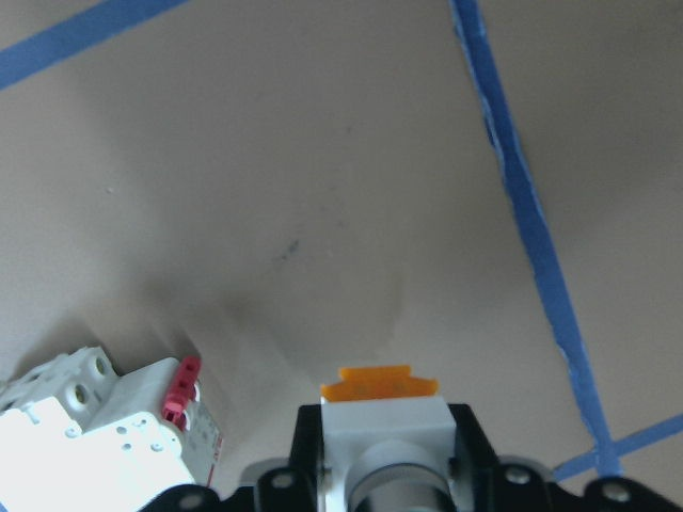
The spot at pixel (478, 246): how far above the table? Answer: 0.0 inches
